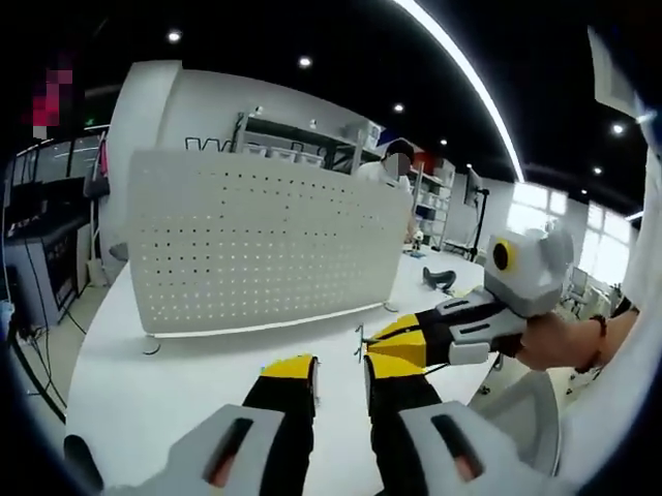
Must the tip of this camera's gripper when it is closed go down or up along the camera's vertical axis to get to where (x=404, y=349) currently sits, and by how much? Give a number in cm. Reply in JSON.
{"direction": "down", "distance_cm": 2.4}

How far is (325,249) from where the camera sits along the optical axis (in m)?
0.511

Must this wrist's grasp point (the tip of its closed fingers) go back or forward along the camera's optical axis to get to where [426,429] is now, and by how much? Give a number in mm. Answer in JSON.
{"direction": "back", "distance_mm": 80}

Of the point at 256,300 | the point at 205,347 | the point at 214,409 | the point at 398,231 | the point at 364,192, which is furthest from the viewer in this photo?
the point at 398,231

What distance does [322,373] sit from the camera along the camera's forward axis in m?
0.376

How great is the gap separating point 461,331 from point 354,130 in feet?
10.763

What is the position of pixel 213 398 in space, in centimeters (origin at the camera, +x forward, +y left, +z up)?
(25.3, 19.9, -23.5)

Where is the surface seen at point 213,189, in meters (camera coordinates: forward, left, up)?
(0.332, 0.218, 0.112)

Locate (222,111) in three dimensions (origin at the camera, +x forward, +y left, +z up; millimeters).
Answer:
(2020, 1409, 1757)

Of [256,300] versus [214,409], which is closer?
[214,409]

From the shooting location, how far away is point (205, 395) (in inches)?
9.95

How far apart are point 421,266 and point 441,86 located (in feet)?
8.820

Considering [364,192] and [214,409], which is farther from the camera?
[364,192]

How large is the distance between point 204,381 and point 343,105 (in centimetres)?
370.7

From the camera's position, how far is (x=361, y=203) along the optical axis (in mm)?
531

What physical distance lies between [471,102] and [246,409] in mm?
3765

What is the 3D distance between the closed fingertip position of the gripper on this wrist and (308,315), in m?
0.442

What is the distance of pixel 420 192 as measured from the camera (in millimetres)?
3981

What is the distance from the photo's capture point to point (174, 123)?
170.7cm

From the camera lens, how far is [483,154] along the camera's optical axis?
3865 mm

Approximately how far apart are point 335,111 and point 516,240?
140.08 inches

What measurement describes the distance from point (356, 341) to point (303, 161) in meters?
2.211

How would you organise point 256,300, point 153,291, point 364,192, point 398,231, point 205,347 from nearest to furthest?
point 153,291 < point 205,347 < point 256,300 < point 364,192 < point 398,231

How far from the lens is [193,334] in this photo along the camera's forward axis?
1.250ft

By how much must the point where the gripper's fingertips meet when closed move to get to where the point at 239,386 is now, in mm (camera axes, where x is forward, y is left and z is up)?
(172, 164, -179)

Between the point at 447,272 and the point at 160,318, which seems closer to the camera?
the point at 160,318

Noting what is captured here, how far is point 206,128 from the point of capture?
1.982 meters
